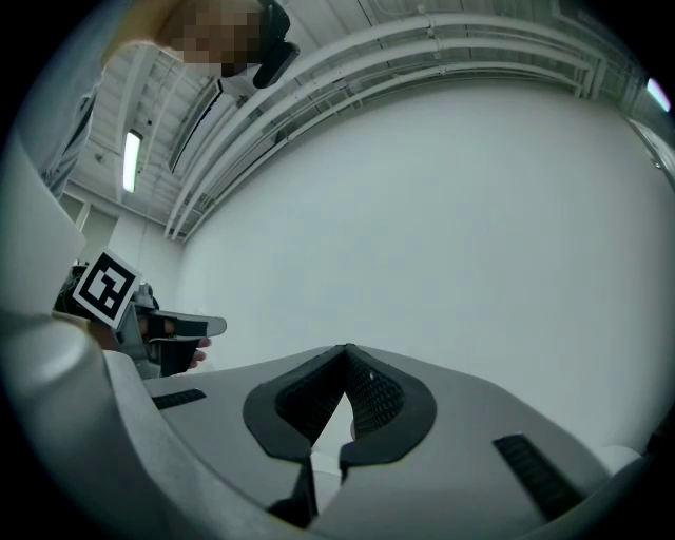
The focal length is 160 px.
The camera's distance to point column 206, row 283 comes out to 1231 mm.
By my estimate, point column 253, row 191 is 1217 mm from the camera.
In this image, the depth of point column 384, row 155 is roughly 659 mm.
Point column 286, row 329 has a depth from the camera of 639 mm.
Between point column 273, row 333 and point column 345, row 280, the one more in the foreground is point column 345, row 280.
